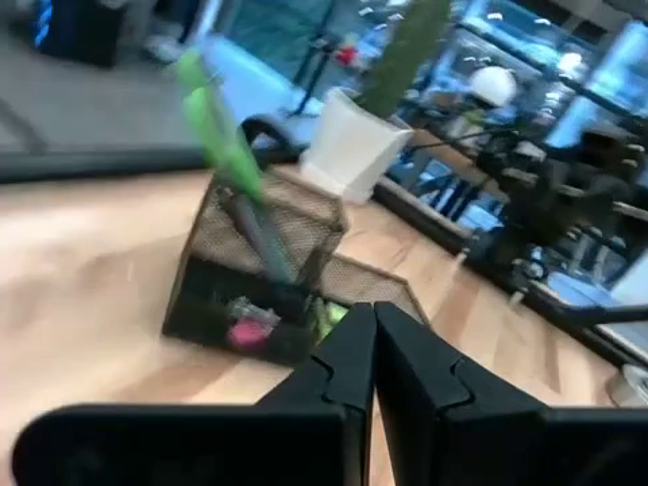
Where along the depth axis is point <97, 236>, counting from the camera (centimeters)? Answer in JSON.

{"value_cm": 34.4}

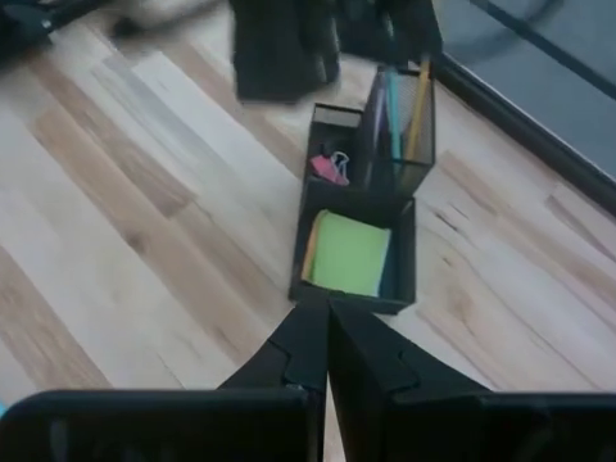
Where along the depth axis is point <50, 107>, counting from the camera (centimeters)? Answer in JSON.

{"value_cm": 44.4}

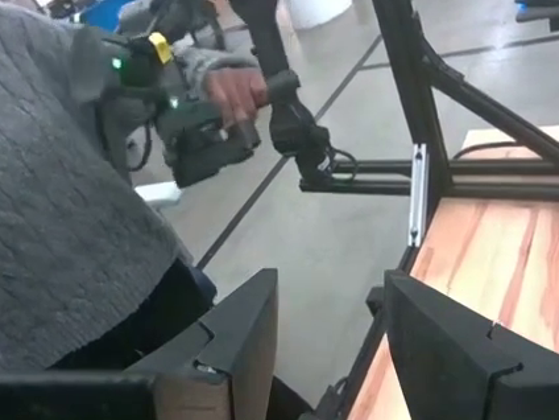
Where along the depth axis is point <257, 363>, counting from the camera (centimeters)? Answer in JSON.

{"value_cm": 7.6}

